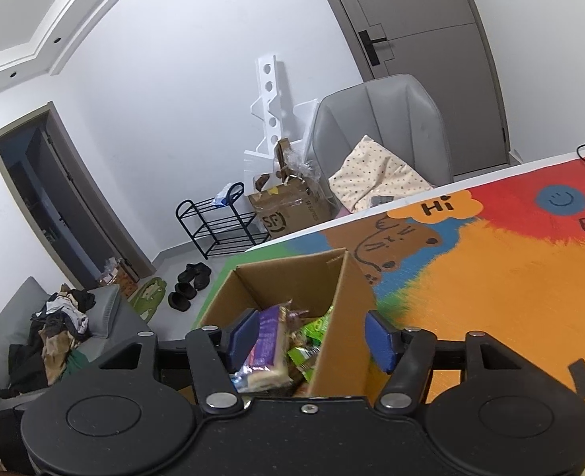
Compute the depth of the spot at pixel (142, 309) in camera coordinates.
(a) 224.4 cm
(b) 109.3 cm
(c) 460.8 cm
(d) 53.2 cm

a

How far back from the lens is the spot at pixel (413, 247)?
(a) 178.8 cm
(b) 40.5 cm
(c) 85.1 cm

b

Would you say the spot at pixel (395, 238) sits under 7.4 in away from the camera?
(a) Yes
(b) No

b

